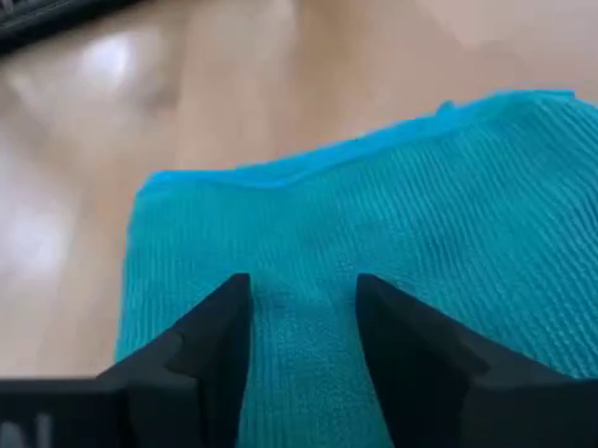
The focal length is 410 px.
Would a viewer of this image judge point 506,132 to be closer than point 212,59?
Yes

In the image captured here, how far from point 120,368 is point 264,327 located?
61mm

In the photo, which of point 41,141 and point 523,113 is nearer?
point 523,113

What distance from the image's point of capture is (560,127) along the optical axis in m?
0.13

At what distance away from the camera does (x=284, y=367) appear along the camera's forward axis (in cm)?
10.7

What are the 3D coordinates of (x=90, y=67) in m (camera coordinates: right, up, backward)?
(-0.162, 0.121, -0.303)

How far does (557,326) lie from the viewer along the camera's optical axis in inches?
3.84

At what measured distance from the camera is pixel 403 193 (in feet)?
0.43

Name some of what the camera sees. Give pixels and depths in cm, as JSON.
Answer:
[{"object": "teal towel", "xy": [424, 274], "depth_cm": 11.4}]

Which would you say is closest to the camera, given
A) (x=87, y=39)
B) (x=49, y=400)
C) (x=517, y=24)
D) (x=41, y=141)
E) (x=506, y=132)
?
(x=49, y=400)

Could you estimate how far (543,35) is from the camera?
0.575ft

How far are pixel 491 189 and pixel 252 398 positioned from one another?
0.09 metres

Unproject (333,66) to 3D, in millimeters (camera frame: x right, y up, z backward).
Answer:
(17, 79, -205)

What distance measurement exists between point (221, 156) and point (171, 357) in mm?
130

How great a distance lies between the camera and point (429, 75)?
7.01 inches

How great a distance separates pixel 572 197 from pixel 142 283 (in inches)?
5.20

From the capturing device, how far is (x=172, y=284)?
0.429 feet

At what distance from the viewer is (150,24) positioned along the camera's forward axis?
1.091ft
